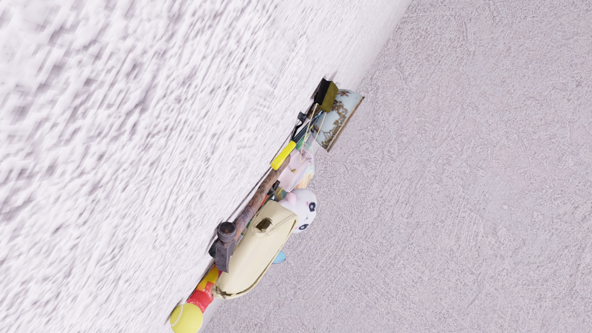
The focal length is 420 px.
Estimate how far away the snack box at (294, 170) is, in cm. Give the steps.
Edge pixels: (308, 143), (278, 200)
Real span ≈ 20.2 cm
Apparent span = √((308 - 278)² + (200 - 143)²) = 64 px
Distance from the camera = focal length × real span / apparent span = 420 × 20.2 / 64 = 132.6 cm
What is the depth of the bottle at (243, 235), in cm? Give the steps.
Edge pixels: (251, 218), (233, 251)
Real span ≈ 9.9 cm
Apparent span = √((251 - 233)² + (251 - 218)²) = 38 px
Distance from the camera = focal length × real span / apparent span = 420 × 9.9 / 38 = 109.4 cm
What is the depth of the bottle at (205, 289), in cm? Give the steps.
Edge pixels: (215, 266), (188, 303)
Real span ≈ 11.0 cm
Apparent span = √((215 - 188)² + (303 - 266)²) = 46 px
Distance from the camera = focal length × real span / apparent span = 420 × 11.0 / 46 = 100.4 cm
